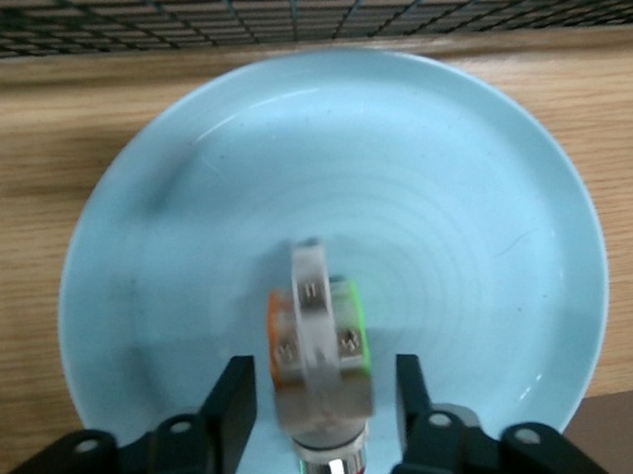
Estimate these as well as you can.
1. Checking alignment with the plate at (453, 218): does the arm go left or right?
Right.
